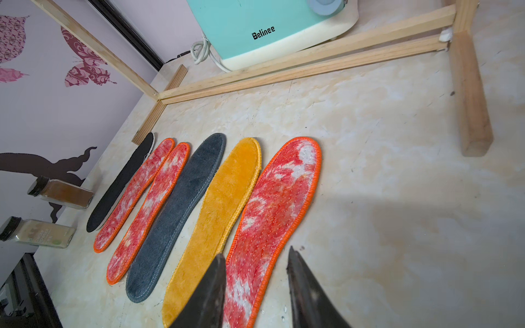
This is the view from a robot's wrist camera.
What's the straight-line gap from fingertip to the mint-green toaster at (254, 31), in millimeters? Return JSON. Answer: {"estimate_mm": 347}
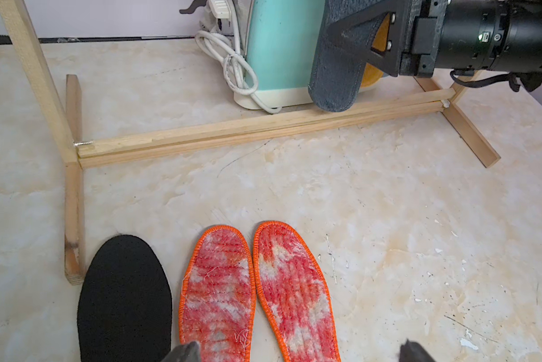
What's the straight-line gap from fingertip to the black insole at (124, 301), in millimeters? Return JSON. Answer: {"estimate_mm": 250}
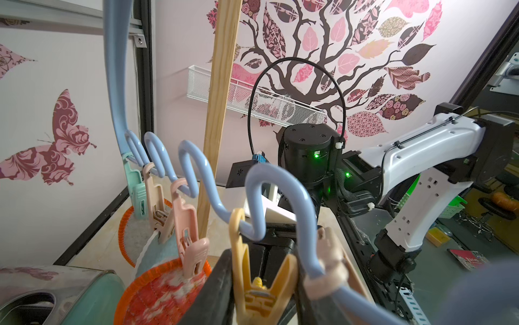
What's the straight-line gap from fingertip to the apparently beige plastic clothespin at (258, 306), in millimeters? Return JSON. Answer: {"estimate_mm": 20}
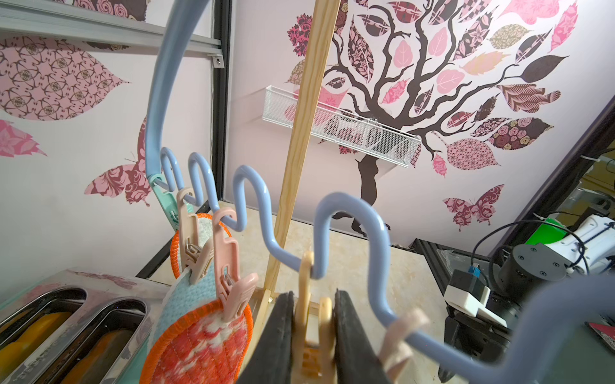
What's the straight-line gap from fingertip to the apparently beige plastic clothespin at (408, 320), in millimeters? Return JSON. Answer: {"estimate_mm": 41}
